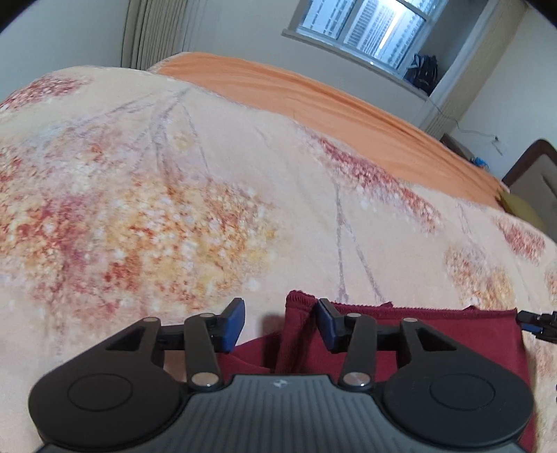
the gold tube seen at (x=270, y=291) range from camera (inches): gold tube not found
range to the small dark red garment seen at (x=477, y=332) (inches): 9
the floral blanket seen at (x=173, y=194) vs the surface at (x=448, y=253) nearer camera: floral blanket seen at (x=173, y=194)
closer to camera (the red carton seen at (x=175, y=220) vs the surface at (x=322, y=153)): no red carton in this image
orange sheet pixel: (x=331, y=101)
